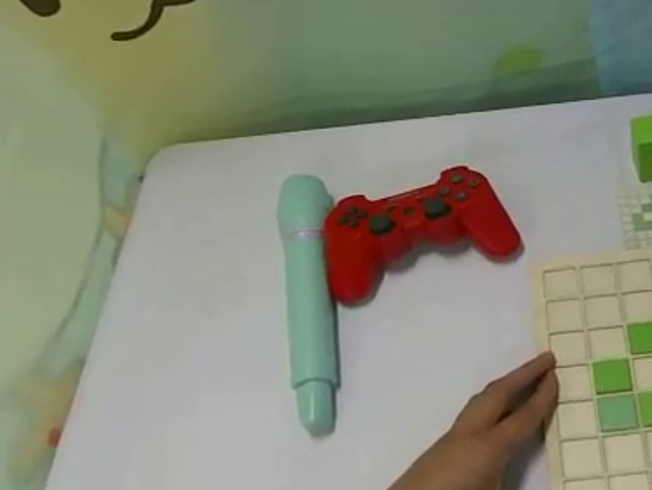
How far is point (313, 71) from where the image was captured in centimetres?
78.1

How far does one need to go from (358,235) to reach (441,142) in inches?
5.33

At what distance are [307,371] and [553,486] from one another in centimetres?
19.8

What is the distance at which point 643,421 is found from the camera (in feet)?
1.819

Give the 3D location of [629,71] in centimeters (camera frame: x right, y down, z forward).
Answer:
(27.6, -17.8, 73.0)

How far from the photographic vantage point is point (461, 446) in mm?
538

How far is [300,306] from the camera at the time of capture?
2.214 ft

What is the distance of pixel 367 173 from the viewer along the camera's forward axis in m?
0.728

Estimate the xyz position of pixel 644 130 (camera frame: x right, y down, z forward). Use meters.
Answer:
(0.245, -0.098, 0.617)

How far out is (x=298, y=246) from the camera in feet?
2.291

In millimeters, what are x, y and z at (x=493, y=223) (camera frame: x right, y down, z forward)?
(129, -17, 651)

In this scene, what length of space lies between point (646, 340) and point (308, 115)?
420 millimetres

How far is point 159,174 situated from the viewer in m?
0.817

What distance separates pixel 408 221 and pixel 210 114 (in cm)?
26.6

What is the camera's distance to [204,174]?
2.605ft

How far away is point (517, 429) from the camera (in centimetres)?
55.2

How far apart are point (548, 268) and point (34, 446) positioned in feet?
1.286
